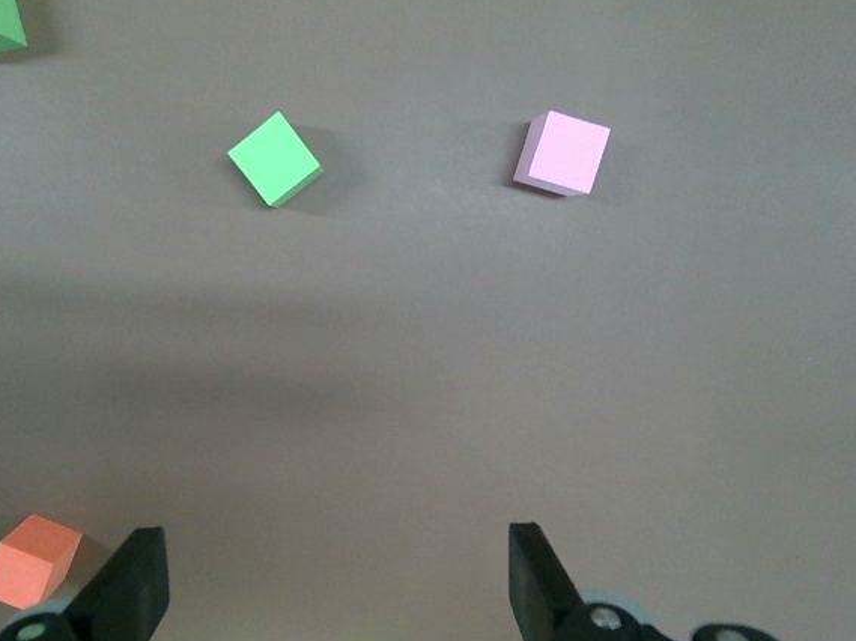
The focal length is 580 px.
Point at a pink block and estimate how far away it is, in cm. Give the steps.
Position in the image: (563, 148)
Edges: (550, 190), (573, 118)
Apparent span = sqrt((573 - 550)**2 + (190 - 118)**2) = 76 px
Real span ~ 6.6 cm
Distance = focal length * real span / apparent span = 580 * 6.6 / 76 = 50.4 cm
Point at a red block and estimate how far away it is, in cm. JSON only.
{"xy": [32, 558], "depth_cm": 58.5}
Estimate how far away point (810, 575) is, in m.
0.649
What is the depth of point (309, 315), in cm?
60.7
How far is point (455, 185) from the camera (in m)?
0.587
